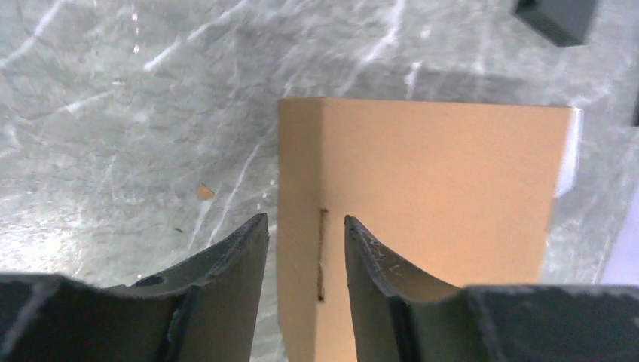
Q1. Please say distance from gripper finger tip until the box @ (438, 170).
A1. 4.5 inches away.

